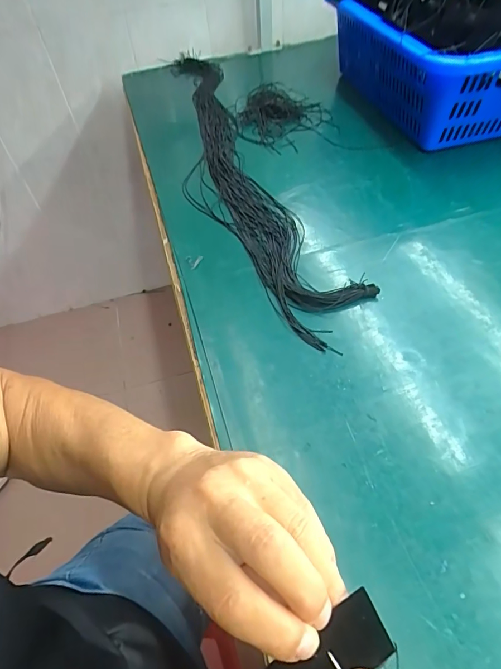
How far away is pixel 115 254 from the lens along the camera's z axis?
149.8 cm

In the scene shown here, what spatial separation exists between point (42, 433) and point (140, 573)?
0.883 feet

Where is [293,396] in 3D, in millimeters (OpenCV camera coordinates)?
(44, 65, 430)

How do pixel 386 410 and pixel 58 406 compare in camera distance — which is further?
pixel 386 410

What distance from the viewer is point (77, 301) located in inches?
65.56

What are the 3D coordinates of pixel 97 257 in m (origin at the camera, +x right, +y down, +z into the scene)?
(-0.554, -0.281, 1.502)

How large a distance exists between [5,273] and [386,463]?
156.0 cm

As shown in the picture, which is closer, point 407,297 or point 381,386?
point 381,386

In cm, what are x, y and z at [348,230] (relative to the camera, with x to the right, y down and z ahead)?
(13.7, -14.4, 57.7)

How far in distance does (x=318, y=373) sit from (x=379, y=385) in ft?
0.21

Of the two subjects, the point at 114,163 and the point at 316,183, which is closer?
the point at 316,183

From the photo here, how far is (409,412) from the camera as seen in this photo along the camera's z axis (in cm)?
40.8

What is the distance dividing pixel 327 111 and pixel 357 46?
0.12 m

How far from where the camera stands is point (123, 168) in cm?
113.2

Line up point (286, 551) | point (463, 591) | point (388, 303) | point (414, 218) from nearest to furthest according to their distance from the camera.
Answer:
point (286, 551), point (463, 591), point (388, 303), point (414, 218)

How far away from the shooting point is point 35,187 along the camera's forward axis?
3.966 feet

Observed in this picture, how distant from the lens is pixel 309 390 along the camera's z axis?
0.43 meters

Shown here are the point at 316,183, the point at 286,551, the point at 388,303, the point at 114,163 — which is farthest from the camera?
the point at 114,163

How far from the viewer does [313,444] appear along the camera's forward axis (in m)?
0.39

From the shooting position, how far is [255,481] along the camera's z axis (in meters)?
0.22

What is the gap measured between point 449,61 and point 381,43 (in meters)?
0.17

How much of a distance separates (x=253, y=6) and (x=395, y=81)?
1.796 feet

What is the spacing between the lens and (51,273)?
60.93 inches
